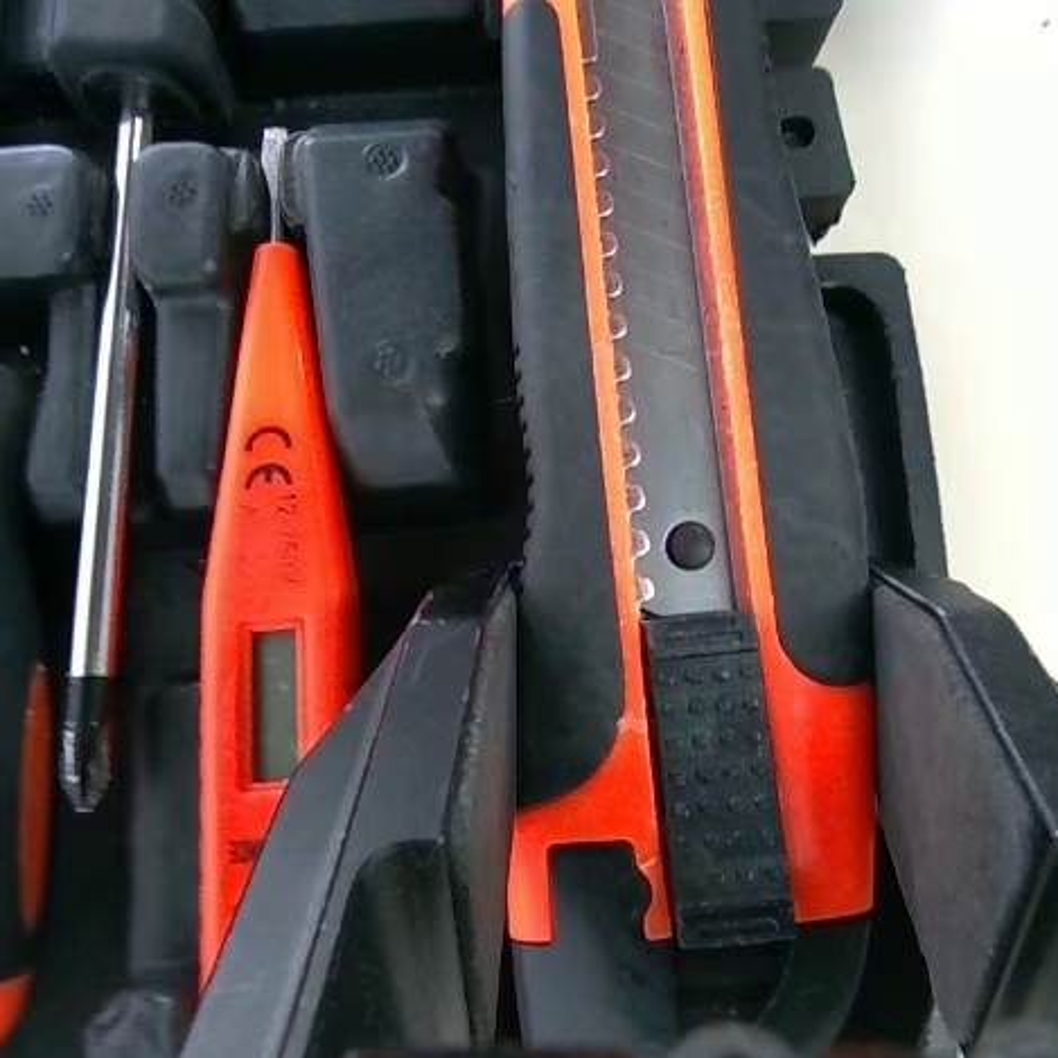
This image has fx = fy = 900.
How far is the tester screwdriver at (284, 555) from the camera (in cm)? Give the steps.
True size ≈ 1.6 cm
Opposite edges: (211, 555), (351, 556)
Size in pixels = √((351 − 211)² + (556 − 555)²) = 140 px
Distance = focal length × true size / size in pixels = 900 × 1.6 / 140 = 10.3 cm
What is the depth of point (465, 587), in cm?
9.7
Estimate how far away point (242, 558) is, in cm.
10.2
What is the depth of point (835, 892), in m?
0.090
